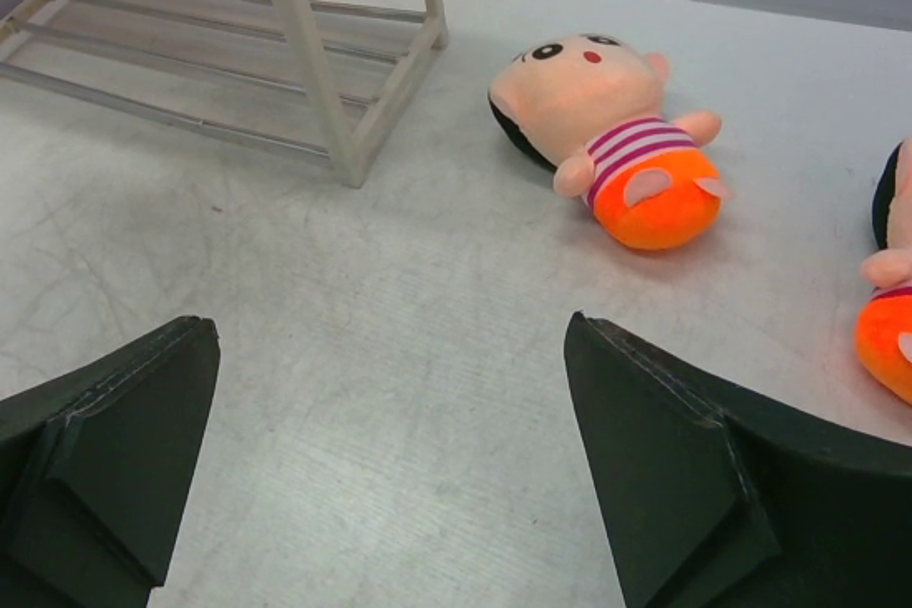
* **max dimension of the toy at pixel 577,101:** 16 centimetres
